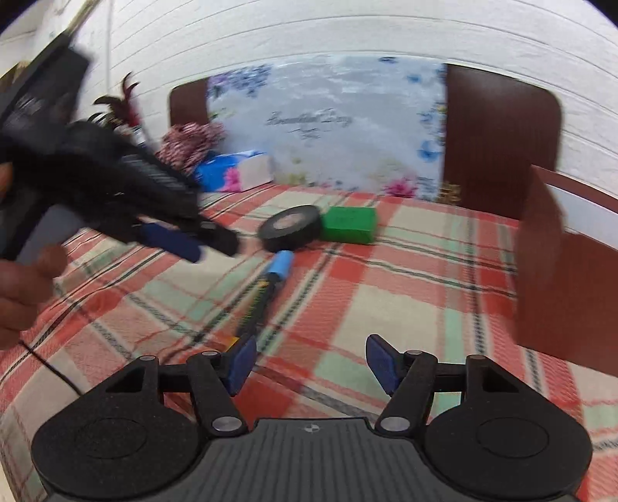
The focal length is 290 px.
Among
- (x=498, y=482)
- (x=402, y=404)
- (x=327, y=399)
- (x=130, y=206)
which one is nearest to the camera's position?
(x=498, y=482)

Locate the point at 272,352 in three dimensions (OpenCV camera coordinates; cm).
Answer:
(-2.9, 5.6, 19.0)

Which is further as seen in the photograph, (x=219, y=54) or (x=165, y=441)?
(x=219, y=54)

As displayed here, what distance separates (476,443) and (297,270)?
9.36 inches

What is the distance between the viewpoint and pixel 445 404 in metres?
0.143

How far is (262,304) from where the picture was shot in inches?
8.76

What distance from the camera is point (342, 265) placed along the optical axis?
0.281 meters

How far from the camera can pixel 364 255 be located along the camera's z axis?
0.298 meters

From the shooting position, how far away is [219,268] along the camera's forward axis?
28.2 centimetres

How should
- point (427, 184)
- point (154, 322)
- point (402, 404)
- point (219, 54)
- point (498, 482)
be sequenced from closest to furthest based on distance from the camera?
point (498, 482), point (402, 404), point (154, 322), point (427, 184), point (219, 54)

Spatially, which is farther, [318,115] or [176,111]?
[176,111]

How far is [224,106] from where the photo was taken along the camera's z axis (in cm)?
51.0

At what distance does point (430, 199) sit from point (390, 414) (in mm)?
449

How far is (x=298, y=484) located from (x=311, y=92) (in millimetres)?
527

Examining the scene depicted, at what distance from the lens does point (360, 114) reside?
0.421m

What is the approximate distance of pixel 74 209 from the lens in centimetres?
11.7

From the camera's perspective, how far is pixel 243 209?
16.31 inches

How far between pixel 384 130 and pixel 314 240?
9.66 inches

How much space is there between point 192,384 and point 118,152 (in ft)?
0.342

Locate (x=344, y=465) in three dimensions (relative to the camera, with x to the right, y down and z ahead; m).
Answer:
(0.006, 0.037, 0.045)

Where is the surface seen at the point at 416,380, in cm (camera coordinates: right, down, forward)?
(3.0, 3.2, 7.5)

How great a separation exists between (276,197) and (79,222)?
34.9cm

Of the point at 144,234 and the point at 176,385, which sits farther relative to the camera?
the point at 144,234
